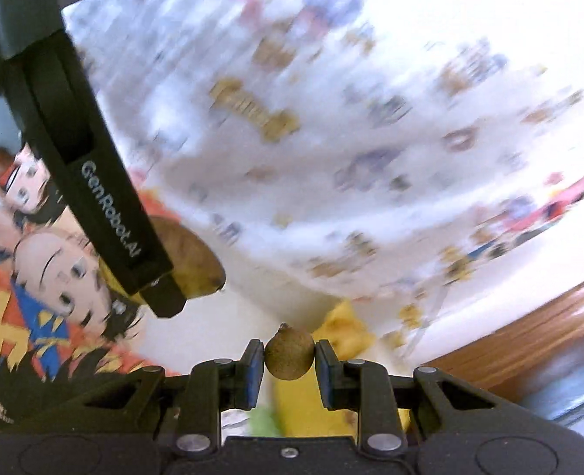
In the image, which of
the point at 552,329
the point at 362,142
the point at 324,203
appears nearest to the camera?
the point at 362,142

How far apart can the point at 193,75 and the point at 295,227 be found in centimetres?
17.8

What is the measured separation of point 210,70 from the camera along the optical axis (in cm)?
20.6

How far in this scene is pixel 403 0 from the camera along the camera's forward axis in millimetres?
179

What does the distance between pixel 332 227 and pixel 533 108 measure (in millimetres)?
243

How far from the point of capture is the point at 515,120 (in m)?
0.24

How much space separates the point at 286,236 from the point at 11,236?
0.27 metres

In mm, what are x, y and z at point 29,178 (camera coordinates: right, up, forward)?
(-264, 67, 249)

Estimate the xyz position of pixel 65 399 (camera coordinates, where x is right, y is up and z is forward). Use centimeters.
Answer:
(-18.3, -12.5, 19.3)

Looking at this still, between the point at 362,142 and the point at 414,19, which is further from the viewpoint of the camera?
the point at 362,142

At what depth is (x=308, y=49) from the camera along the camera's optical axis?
20.2 centimetres

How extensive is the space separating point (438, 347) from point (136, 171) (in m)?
0.47

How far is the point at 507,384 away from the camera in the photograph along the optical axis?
15.78 inches

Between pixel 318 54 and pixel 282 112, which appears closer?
pixel 318 54

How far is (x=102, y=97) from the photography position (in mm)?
203

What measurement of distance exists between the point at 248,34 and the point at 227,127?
0.241 feet

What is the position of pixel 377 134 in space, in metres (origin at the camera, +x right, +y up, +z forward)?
(0.067, 0.082, 0.247)

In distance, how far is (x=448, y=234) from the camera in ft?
1.13

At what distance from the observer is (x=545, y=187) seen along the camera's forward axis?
1.014 ft

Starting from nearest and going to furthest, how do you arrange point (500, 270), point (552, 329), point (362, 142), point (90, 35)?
point (90, 35) < point (362, 142) < point (552, 329) < point (500, 270)

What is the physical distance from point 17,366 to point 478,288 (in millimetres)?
580

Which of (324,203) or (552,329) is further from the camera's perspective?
(552,329)

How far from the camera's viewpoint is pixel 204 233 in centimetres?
32.2
